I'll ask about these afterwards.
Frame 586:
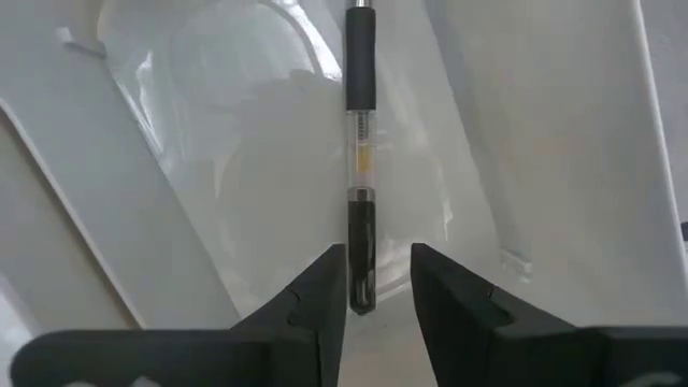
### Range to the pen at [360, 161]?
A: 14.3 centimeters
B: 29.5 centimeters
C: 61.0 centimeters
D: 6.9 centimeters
A

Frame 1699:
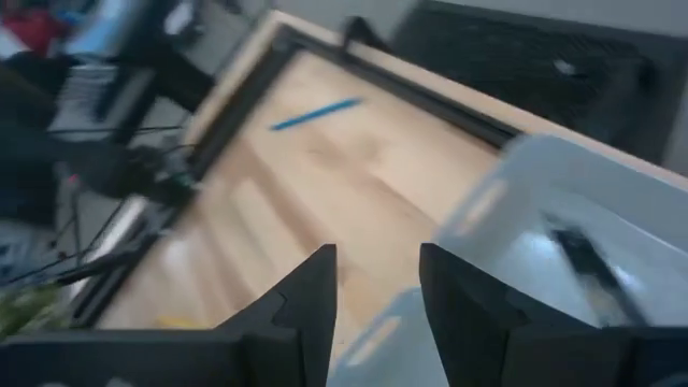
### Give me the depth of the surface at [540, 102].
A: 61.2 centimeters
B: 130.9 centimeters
A

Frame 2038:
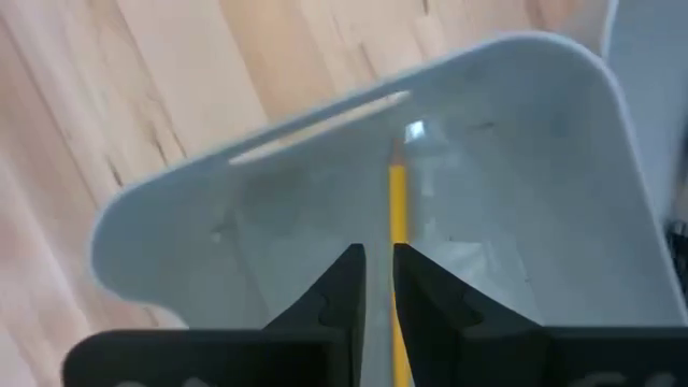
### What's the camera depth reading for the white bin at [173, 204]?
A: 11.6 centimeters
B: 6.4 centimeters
A

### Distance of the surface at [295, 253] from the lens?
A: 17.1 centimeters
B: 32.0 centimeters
A

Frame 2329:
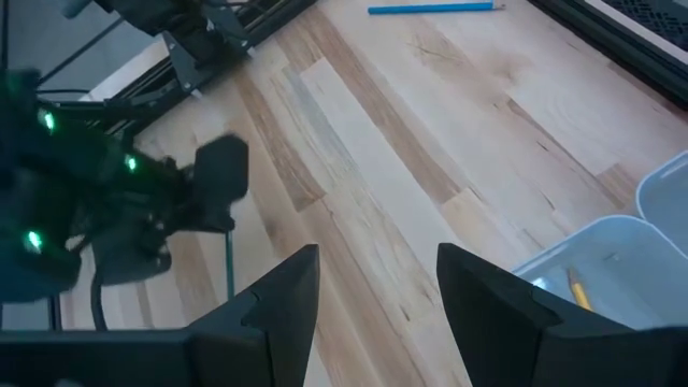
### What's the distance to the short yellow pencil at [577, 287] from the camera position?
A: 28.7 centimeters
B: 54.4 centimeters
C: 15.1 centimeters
A

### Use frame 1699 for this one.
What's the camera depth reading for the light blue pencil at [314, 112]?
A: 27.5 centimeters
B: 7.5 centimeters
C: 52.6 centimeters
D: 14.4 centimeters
C

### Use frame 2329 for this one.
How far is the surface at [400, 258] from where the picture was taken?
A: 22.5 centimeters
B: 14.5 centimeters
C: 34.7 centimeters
C

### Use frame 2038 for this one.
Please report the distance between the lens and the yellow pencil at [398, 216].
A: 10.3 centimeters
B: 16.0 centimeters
B

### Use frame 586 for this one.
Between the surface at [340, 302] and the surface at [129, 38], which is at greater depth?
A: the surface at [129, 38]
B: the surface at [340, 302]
A

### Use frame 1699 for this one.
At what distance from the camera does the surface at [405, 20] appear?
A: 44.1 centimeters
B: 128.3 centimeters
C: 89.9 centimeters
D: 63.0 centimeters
C

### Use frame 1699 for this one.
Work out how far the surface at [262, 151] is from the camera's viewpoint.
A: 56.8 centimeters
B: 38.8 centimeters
A

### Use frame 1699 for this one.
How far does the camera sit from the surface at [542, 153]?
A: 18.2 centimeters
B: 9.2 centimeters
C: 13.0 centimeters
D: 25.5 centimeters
D

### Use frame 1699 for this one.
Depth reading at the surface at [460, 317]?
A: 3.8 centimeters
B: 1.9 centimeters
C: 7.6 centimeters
C

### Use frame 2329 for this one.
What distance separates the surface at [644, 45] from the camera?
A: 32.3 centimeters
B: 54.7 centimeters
A

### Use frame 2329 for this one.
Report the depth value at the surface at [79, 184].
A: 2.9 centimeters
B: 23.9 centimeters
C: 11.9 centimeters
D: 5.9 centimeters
B

